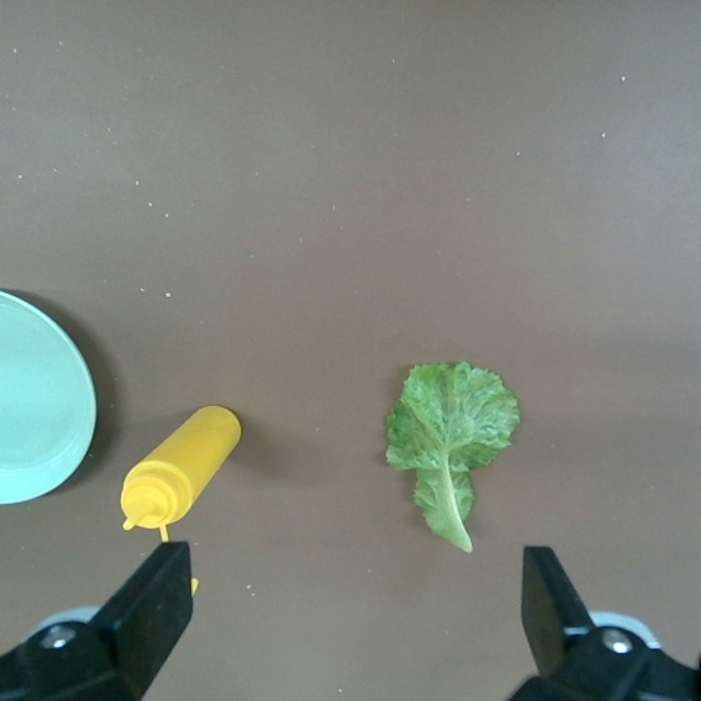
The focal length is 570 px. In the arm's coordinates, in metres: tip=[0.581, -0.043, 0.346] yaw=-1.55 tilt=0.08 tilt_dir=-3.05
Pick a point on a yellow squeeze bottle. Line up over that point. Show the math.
Yellow squeeze bottle: at (164, 485)
Where the gripper would land: (380, 345)
Error right in the picture ≈ -0.140 m
Error up in the picture ≈ -0.063 m
Picture right, in the arm's axes = (cos(yaw), sin(yaw)) = (cos(-1.55), sin(-1.55)) = (0.021, -1.000)
Picture up, in the arm's axes = (-sin(yaw), cos(yaw)) = (1.000, 0.021)
Move = error right × picture right + error up × picture up = -0.140 × (0.021, -1.000) + (-0.063) × (1.000, 0.021) = (-0.066, 0.139) m
Target = tip + move = (0.581, -0.043) + (-0.066, 0.139) = (0.515, 0.096) m
Distance to move = √((-0.066)² + 0.139²) = 0.154 m
Lined up before the move (within 0.02 m)? 0.154 ≥ 0.02, so no
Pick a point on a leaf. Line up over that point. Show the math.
Leaf: at (451, 419)
Where the gripper would land: (380, 345)
Error right in the picture ≈ 0.062 m
Error up in the picture ≈ -0.065 m
Picture right, in the arm's axes = (cos(yaw), sin(yaw)) = (cos(-1.55), sin(-1.55)) = (0.021, -1.000)
Picture up, in the arm's axes = (-sin(yaw), cos(yaw)) = (1.000, 0.021)
Move = error right × picture right + error up × picture up = 0.062 × (0.021, -1.000) + (-0.065) × (1.000, 0.021) = (-0.064, -0.063) m
Target = tip + move = (0.581, -0.043) + (-0.064, -0.063) = (0.517, -0.106) m
Distance to move = √((-0.064)² + (-0.063)²) = 0.090 m
Lined up before the move (within 0.02 m)? 0.090 ≥ 0.02, so no
